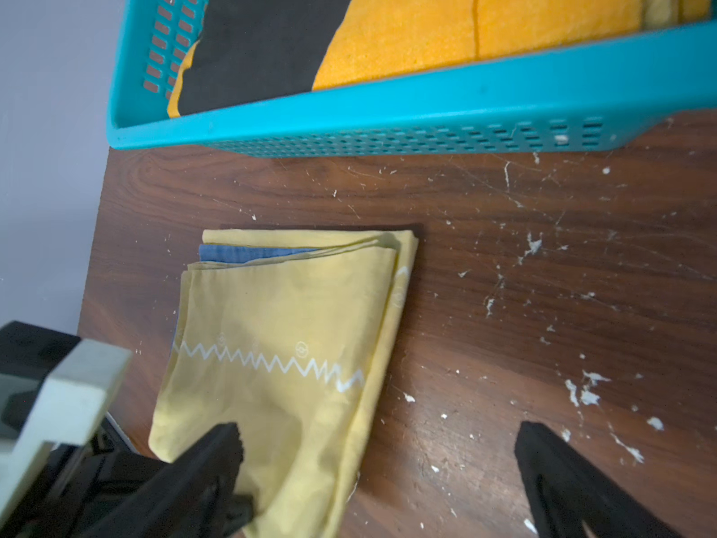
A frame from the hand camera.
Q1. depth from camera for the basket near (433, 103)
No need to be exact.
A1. Approximately 8cm.

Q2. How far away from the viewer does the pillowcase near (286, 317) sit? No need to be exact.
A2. Approximately 23cm.

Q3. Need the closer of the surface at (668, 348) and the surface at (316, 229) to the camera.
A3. The surface at (668, 348).

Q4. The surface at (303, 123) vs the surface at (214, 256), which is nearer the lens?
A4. The surface at (303, 123).

